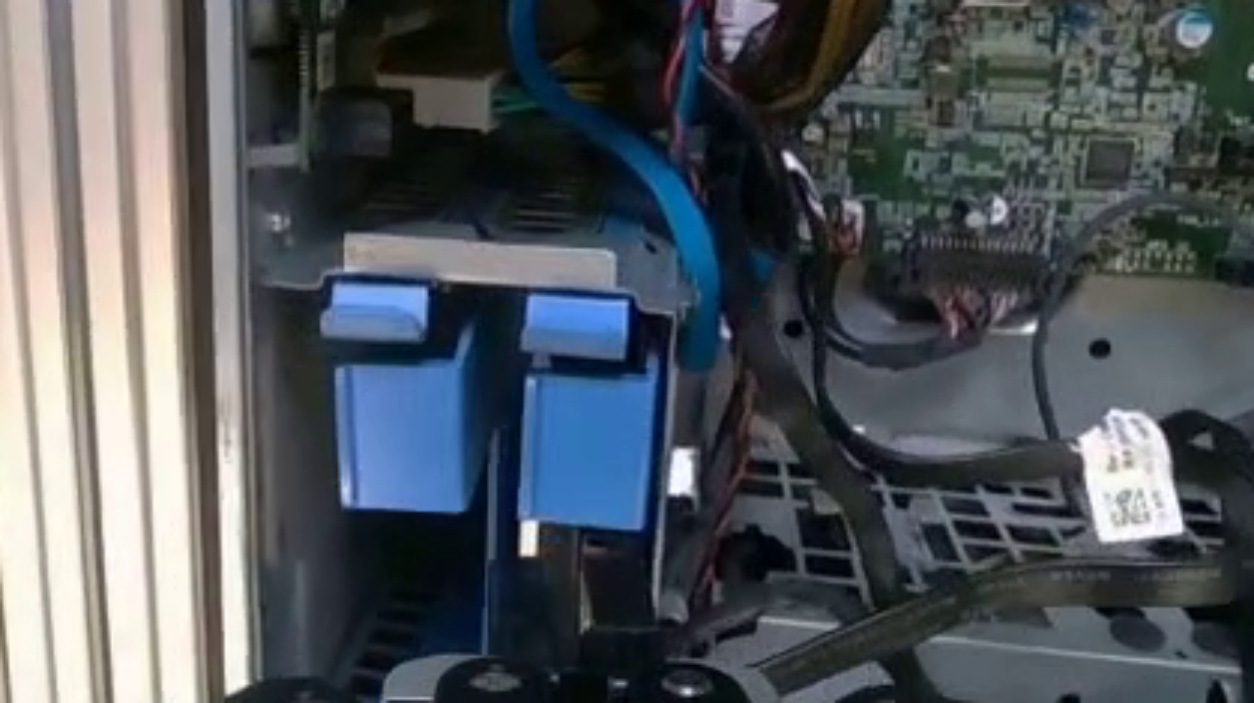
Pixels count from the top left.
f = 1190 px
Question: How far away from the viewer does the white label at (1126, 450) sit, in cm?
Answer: roughly 20 centimeters

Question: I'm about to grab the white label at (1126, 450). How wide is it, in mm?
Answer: roughly 14 millimeters

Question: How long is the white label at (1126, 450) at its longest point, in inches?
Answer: roughly 1 inch

